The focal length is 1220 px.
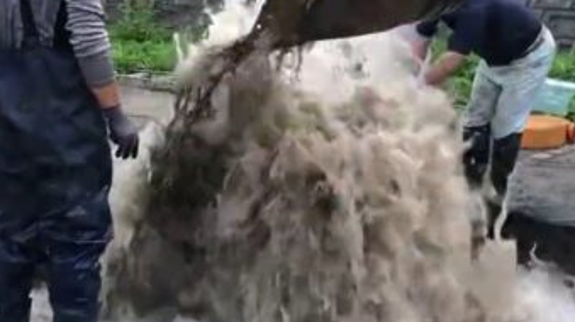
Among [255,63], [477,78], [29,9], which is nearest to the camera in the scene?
[29,9]

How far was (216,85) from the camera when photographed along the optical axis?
5131 mm

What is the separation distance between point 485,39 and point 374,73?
0.69 m

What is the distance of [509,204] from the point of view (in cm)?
679

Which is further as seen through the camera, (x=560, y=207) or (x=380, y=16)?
(x=560, y=207)

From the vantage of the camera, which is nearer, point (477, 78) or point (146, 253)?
point (146, 253)

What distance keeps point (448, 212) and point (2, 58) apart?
213 centimetres

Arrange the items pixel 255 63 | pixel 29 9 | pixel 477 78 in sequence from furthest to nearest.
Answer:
pixel 477 78, pixel 255 63, pixel 29 9

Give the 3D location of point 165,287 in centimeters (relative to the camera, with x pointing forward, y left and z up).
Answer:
(545, 55, -57)

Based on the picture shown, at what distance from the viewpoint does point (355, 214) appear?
505 cm

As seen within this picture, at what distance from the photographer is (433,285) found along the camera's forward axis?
5267mm

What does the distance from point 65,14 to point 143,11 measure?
9.38 meters

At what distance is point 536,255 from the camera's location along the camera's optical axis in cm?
647

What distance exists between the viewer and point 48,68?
4.16 metres

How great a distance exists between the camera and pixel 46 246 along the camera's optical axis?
173 inches

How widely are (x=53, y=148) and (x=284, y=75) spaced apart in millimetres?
1295

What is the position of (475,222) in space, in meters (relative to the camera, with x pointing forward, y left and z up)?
(5.74, -0.89, -0.29)

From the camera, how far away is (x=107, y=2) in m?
14.2

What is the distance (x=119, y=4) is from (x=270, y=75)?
9.09 meters

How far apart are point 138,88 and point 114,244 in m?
5.40

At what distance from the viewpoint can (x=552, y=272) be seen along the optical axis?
20.7 feet

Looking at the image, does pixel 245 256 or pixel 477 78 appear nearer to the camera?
pixel 245 256

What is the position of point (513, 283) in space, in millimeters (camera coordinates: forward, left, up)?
(5666, -1050, -573)
